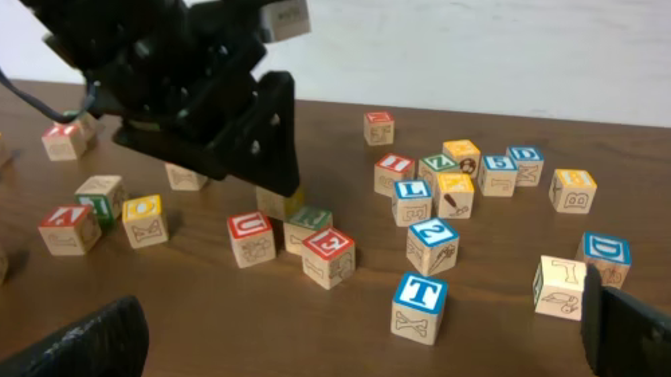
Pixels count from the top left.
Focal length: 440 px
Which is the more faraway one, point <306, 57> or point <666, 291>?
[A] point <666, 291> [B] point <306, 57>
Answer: B
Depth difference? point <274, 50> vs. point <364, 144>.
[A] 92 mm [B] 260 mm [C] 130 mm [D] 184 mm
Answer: A
